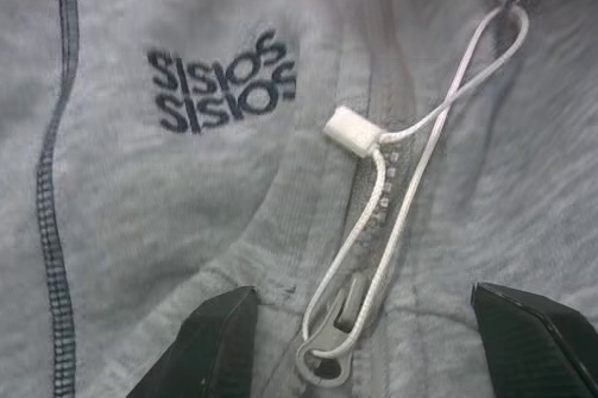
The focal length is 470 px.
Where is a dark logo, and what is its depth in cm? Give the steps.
Position in the image: (201, 95)
Edge pixels: (156, 94), (294, 72)
Apparent size = sqrt((294 - 156)^2 + (94 - 72)^2) = 140 px
Physical size ≈ 3.7 cm
Distance = focal length * physical size / apparent size = 470 * 3.7 / 140 = 12.4 cm
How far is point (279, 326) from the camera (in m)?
0.100
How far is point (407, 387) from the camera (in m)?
0.092
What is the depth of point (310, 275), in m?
0.104
